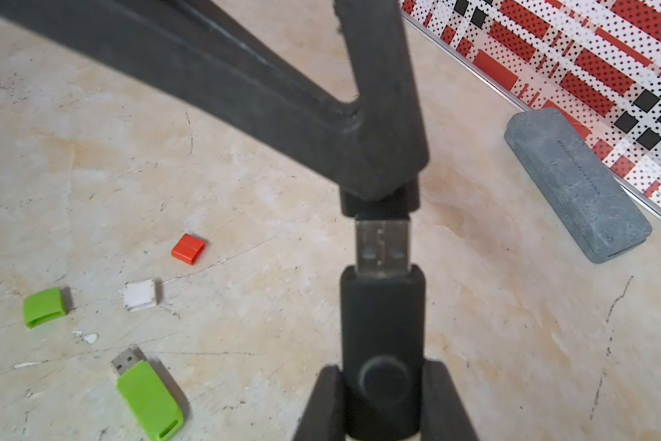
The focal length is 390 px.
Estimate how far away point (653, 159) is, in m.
0.470
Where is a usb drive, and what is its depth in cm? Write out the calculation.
Pixel: (159, 414)
Opposite edges: (118, 355), (172, 435)
Apparent size = sqrt((172 - 118)**2 + (435 - 355)**2) = 97 px
True size ~ 5.7 cm
Depth = focal length * true size / apparent size = 390 * 5.7 / 97 = 22.9 cm
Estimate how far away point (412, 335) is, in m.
0.087
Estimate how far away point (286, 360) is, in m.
0.262
